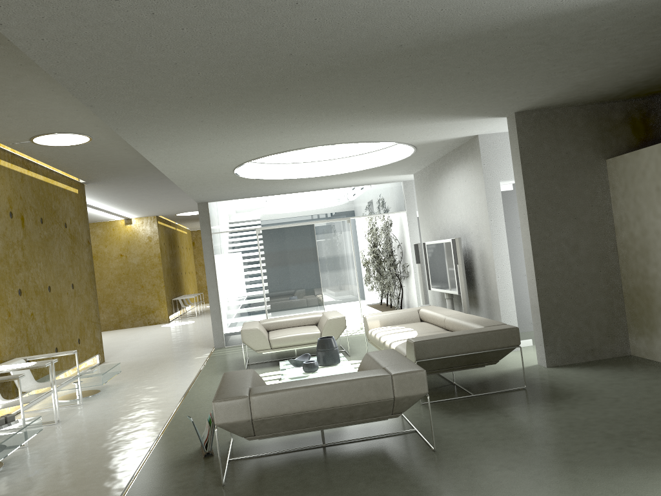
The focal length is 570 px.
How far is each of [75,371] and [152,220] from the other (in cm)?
1017

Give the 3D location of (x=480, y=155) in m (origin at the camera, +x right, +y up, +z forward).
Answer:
(1.85, 1.14, 7.07)

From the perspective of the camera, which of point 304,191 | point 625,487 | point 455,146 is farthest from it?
point 304,191

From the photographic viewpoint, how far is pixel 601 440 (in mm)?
3810

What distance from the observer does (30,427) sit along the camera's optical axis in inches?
197

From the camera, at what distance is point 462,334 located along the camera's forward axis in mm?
5257

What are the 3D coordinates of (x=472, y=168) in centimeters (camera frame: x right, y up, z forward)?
(183, 103, 740)

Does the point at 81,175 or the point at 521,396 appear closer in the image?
the point at 521,396

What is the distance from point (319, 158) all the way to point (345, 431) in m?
5.18

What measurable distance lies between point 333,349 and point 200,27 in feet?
13.9

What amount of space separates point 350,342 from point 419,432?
4934mm

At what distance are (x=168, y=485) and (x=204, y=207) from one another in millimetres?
7168

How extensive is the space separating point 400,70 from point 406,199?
274 inches

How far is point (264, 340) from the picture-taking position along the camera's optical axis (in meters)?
7.93

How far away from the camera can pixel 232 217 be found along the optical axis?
1065cm

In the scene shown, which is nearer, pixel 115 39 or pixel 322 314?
pixel 115 39

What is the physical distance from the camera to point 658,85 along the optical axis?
5.60 metres

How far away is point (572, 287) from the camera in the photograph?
6049 mm

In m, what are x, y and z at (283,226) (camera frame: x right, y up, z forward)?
(-0.89, 0.40, 10.68)

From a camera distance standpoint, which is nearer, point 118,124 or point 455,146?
point 118,124

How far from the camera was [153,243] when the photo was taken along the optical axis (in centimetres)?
1744

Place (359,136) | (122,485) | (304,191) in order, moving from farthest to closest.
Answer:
1. (304,191)
2. (359,136)
3. (122,485)

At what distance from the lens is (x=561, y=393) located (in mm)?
4993
